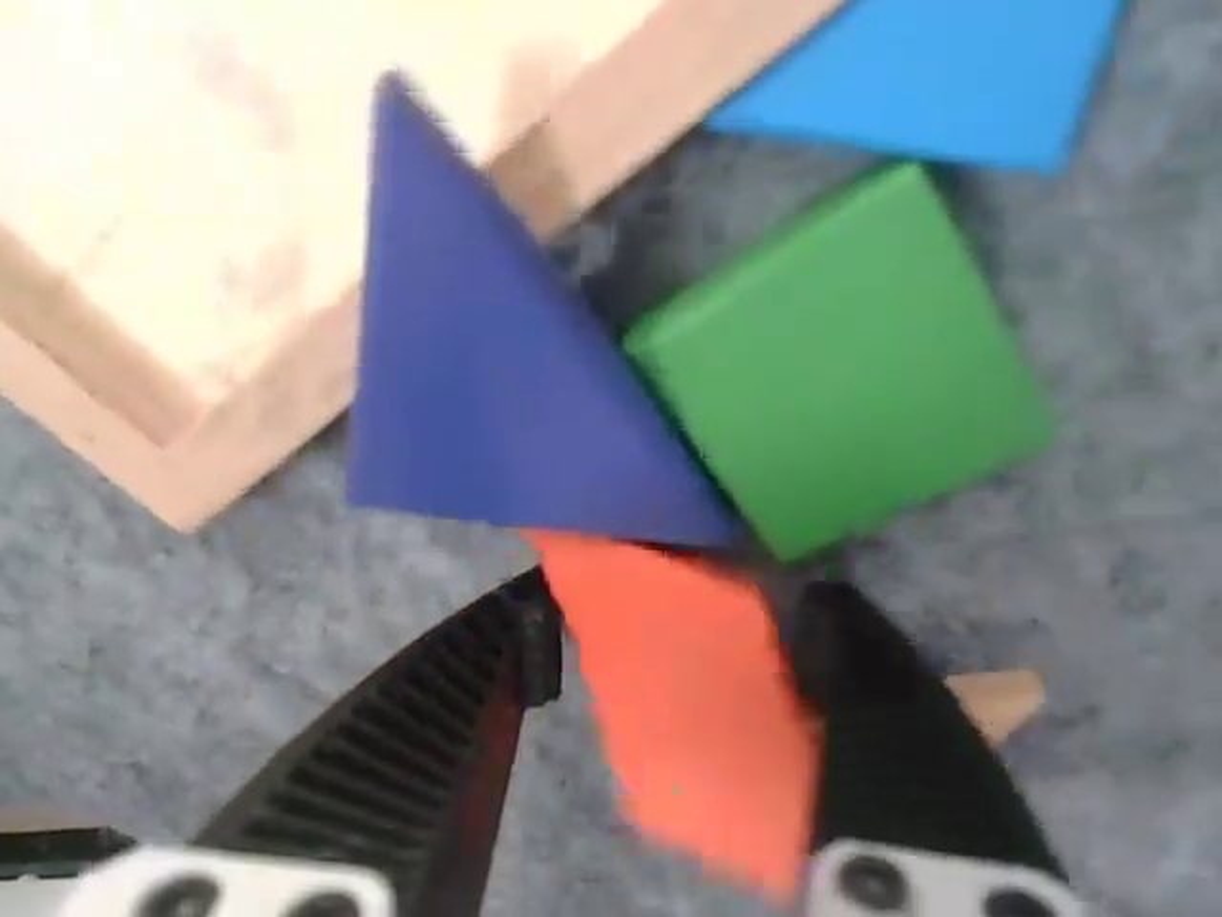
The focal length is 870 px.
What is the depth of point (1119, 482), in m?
0.105
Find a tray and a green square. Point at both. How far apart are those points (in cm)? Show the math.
Tray: at (266, 409), depth ≈ 10.0 cm
Green square: at (839, 362), depth ≈ 9.1 cm
Gap across the image ≈ 6.4 cm
Depth gap = 10.0 − 9.1 = 0.9 cm
Distance = √(gap across the image² + depth gap²) = √(6.4² + 0.9²) = 6.5 cm
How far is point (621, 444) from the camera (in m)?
0.087
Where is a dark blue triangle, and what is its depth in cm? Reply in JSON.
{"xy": [485, 383], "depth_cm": 7.4}
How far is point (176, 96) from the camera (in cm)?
8.9
